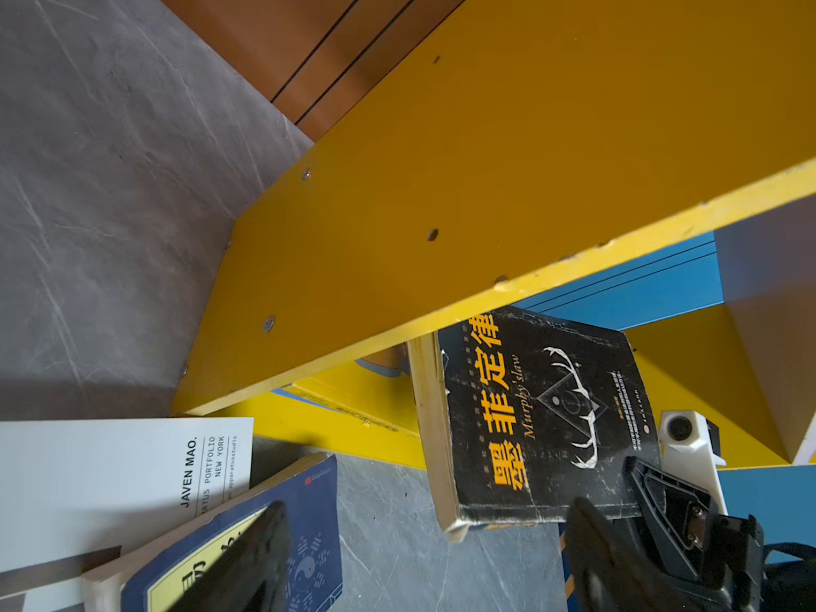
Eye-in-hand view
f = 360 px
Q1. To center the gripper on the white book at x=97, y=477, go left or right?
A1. left

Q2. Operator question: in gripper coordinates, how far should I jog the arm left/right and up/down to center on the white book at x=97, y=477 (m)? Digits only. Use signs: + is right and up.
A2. -0.203, -0.095

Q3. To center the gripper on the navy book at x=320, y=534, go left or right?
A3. left

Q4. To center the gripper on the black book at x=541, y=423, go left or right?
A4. right

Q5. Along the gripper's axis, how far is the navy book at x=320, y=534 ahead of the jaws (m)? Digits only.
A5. 0.153

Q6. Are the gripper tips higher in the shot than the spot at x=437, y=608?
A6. yes

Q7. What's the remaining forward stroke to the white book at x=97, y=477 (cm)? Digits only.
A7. 9.7

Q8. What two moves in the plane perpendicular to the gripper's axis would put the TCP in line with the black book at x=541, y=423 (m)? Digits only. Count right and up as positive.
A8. 0.078, -0.083

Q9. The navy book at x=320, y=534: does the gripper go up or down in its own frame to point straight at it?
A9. down

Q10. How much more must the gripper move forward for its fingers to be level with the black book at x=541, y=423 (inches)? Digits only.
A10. 4.9

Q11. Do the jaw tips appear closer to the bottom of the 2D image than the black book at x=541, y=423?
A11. yes

